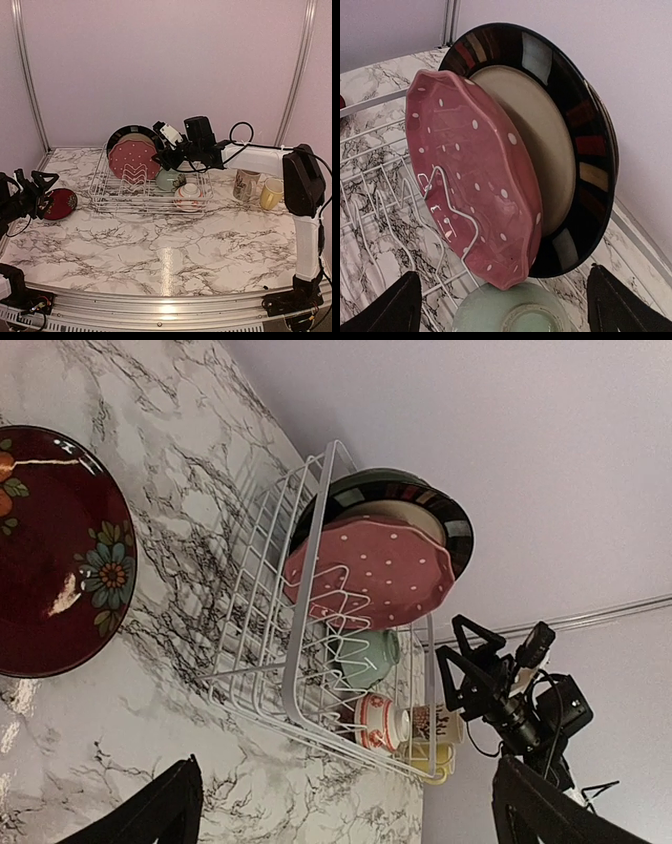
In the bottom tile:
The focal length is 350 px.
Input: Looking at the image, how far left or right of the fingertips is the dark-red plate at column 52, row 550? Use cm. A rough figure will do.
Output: Probably 19 cm left.
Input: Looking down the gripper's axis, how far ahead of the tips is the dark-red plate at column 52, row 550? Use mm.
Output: 110 mm ahead.
